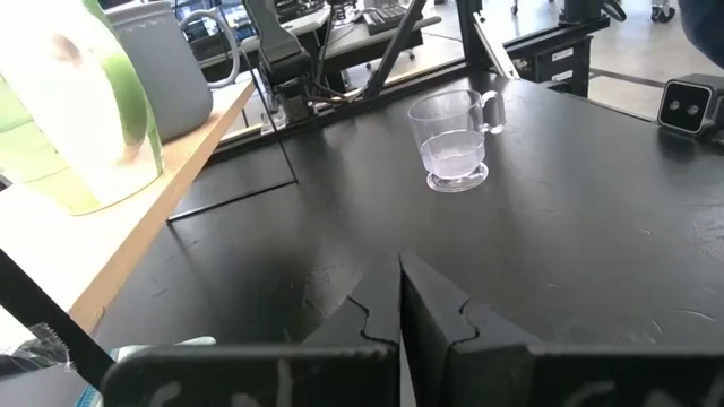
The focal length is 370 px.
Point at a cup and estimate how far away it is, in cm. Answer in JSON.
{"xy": [450, 126], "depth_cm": 34.6}
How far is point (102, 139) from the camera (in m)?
0.16
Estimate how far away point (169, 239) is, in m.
0.47
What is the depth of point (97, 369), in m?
0.13
